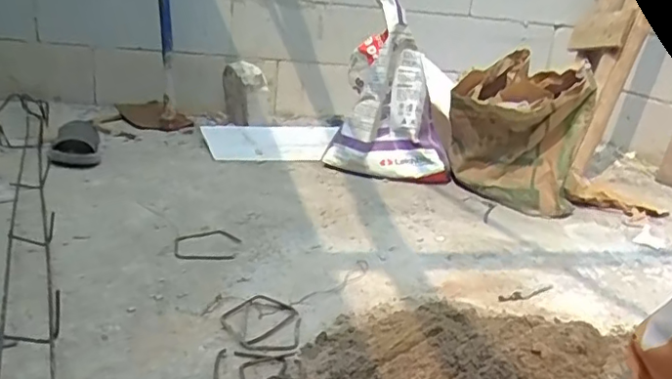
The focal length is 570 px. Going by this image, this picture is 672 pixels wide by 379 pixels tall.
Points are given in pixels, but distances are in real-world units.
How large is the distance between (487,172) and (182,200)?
0.724m

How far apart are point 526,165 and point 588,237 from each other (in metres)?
0.212

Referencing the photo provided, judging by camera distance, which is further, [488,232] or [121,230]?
[488,232]

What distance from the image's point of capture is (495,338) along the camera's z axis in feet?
2.252

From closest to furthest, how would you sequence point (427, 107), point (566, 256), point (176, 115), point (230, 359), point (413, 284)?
point (230, 359)
point (413, 284)
point (566, 256)
point (427, 107)
point (176, 115)

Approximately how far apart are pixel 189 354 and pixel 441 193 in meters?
0.837

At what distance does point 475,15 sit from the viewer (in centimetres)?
217.6

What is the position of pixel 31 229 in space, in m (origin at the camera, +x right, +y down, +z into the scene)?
(-0.511, 0.066, 0.953)

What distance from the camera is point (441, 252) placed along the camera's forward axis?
1.076m

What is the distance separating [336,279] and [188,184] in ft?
1.664

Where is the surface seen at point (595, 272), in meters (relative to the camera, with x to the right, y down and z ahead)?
(0.492, 0.157, 1.078)

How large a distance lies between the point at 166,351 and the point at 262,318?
0.138 metres

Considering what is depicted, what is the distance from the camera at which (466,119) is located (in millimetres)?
1368

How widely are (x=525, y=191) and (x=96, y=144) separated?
1047 millimetres

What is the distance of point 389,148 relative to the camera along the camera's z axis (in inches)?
57.62

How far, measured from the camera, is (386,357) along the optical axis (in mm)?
657

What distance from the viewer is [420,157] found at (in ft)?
4.763

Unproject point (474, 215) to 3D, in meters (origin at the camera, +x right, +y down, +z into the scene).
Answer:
(0.317, 0.059, 1.302)

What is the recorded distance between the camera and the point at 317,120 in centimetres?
210.0

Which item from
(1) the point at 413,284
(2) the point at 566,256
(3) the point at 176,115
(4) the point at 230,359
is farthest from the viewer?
(3) the point at 176,115

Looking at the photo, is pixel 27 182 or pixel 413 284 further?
pixel 27 182

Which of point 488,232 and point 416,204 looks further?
point 416,204

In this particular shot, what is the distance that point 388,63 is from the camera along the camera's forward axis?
4.627 feet
